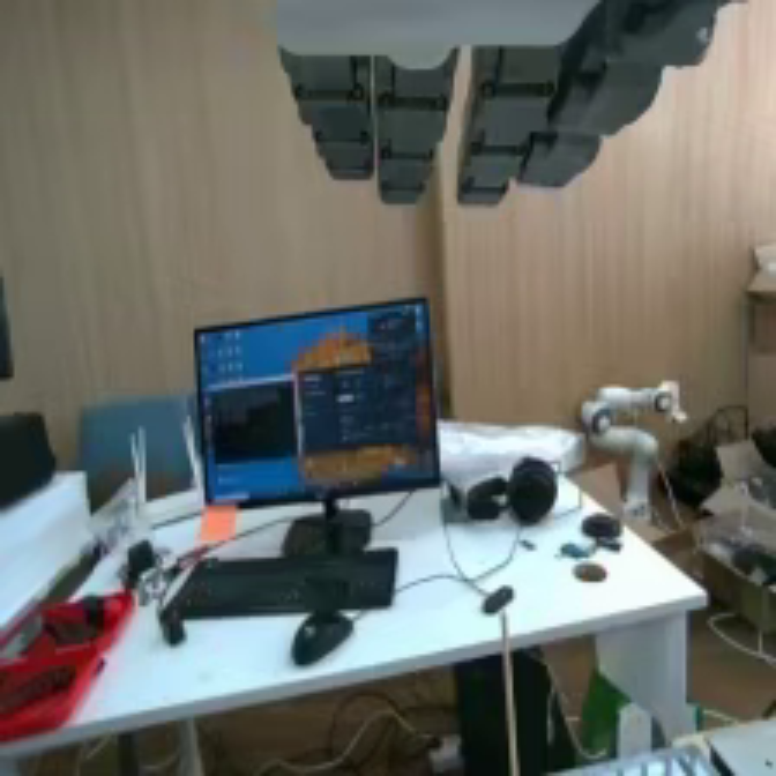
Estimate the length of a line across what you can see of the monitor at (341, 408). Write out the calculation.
Actual size ≈ 53.0 cm
Opposite edges: (203, 419), (435, 402)
Apparent size = sqrt((435 - 203)^2 + (419 - 402)^2) = 233 px
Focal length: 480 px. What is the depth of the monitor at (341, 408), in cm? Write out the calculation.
Distance from the camera = focal length * actual size / apparent size = 480 * 53.0 / 233 = 109.2 cm
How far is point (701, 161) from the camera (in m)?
2.71
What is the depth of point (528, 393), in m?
2.70
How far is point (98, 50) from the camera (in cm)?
251.7
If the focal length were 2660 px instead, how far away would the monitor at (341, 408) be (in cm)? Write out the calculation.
Distance from the camera = focal length * actual size / apparent size = 2660 * 53.0 / 233 = 605.1 cm
